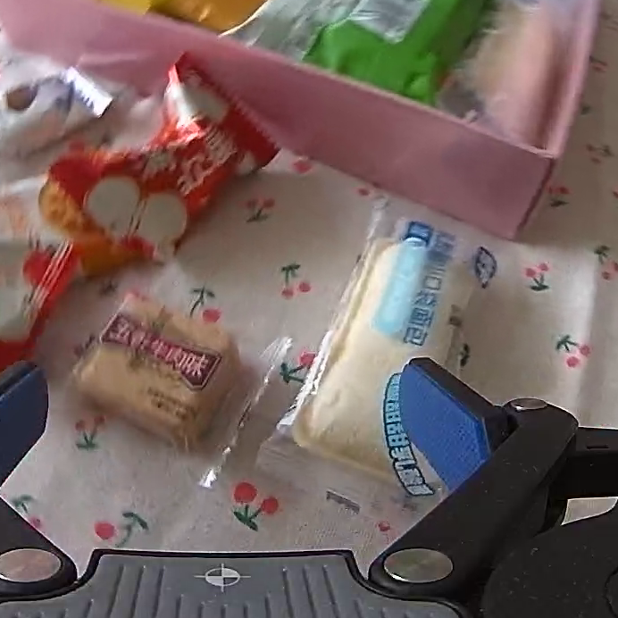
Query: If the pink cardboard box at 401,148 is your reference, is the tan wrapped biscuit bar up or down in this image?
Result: Down.
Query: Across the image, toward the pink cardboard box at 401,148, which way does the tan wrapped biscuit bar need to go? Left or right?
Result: Right.
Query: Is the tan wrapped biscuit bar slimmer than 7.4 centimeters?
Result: Yes.
